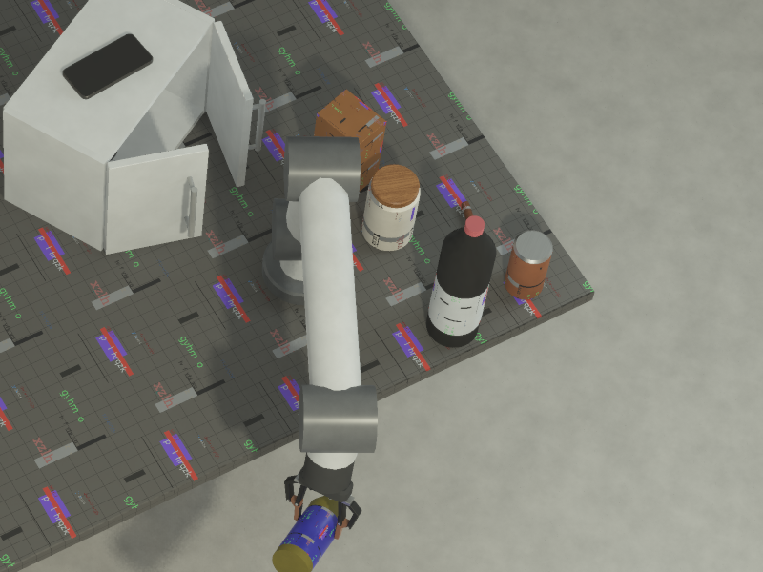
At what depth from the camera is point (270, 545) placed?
18.253 ft

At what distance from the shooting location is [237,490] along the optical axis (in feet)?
18.43

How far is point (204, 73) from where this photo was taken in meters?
5.09

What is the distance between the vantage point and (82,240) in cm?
502.4

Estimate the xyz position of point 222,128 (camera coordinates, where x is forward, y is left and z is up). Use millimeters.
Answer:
(5098, 269, 268)

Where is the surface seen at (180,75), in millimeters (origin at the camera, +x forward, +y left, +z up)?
(5132, 343, 359)

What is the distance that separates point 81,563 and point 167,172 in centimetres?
97.4

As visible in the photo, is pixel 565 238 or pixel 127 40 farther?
pixel 565 238

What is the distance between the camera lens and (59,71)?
4.89m

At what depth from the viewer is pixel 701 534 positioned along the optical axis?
5664 mm

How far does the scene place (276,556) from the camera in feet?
15.18

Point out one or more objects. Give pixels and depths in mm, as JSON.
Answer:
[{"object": "bottle", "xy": [308, 537], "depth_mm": 4632}, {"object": "phone", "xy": [107, 66], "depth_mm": 4892}]

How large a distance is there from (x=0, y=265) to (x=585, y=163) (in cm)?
153.2

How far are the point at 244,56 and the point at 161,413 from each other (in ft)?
2.40

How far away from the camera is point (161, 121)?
5.15 m

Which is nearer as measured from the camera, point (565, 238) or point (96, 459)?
point (96, 459)

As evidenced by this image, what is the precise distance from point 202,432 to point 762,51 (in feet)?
6.33

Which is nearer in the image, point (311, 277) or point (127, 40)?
point (311, 277)
